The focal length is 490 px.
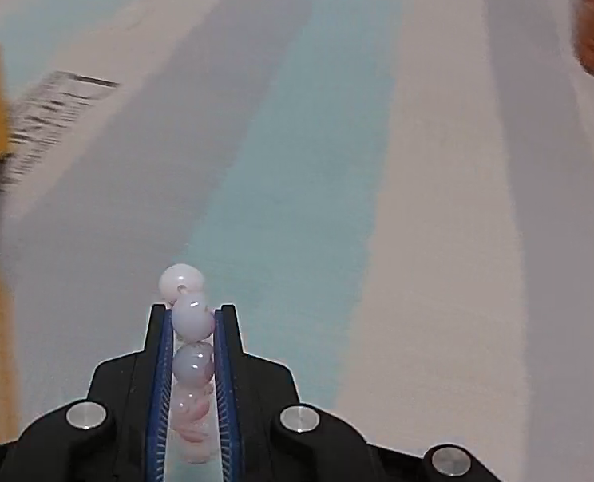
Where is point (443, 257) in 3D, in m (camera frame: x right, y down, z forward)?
(0.132, 0.016, 0.427)

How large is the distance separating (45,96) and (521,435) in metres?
0.610

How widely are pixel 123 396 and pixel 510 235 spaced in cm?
44.7

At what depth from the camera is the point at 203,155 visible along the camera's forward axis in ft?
1.576

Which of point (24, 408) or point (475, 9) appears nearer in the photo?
point (24, 408)

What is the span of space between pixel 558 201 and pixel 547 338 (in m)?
0.188

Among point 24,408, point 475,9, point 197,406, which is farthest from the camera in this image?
point 475,9

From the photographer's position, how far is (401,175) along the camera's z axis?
49.3cm

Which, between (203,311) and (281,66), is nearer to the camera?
(203,311)

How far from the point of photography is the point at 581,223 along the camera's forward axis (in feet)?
1.575

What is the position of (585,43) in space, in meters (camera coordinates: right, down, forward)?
(0.522, -0.319, 0.701)

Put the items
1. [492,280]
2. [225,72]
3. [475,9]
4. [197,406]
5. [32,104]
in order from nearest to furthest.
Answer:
[197,406], [492,280], [32,104], [225,72], [475,9]

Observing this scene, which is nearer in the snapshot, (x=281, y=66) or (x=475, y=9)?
(x=281, y=66)

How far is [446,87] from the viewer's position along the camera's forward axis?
61.4 cm

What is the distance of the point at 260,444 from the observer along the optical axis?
75 millimetres

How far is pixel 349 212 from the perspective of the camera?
0.450 m

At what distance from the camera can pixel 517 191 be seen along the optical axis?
502mm

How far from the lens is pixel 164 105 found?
529mm

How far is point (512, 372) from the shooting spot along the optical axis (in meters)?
0.357

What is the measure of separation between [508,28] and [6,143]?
0.791m

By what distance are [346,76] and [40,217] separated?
0.406 meters

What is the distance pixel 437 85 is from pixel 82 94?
0.454 m

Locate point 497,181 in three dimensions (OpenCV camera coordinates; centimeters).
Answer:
(22.3, -6.0, 50.8)
